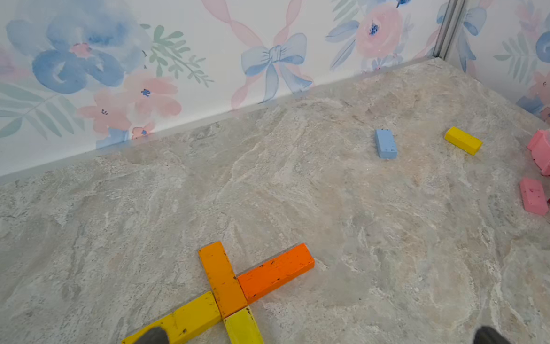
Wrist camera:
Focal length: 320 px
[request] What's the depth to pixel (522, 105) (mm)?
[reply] 667 mm.
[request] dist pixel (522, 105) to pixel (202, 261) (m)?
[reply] 0.766 m.
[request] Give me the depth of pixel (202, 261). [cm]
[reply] 39.0 cm.
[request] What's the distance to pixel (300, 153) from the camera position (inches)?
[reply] 20.8 in.
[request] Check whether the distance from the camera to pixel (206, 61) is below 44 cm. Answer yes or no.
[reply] No.
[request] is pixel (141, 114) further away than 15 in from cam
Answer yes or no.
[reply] Yes.
